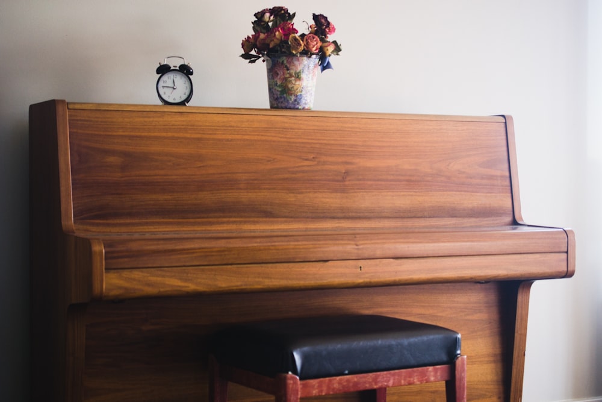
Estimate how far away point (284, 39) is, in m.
2.033
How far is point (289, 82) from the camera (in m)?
2.035
